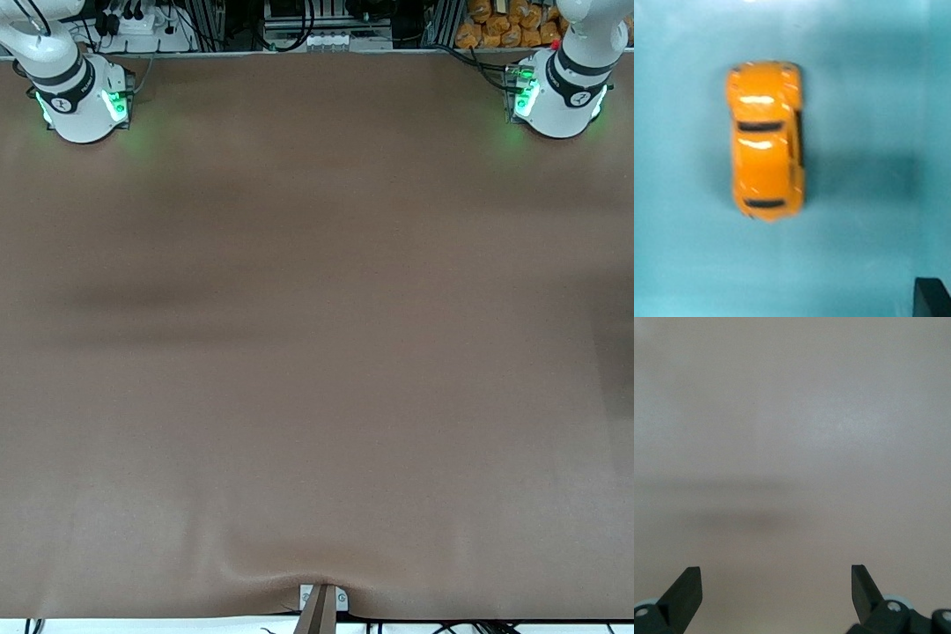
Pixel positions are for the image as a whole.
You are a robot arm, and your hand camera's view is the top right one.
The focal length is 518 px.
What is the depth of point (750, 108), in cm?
31.8
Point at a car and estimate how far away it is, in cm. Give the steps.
Pixel: (766, 140)
Endpoints: (763, 61), (767, 220)
Apparent size = sqrt((767 - 763)**2 + (220 - 61)**2) = 159 px
Real size ~ 10.2 cm
Depth = focal length * real size / apparent size = 518 * 10.2 / 159 = 33.2 cm
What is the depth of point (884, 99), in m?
0.345
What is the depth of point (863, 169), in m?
0.355
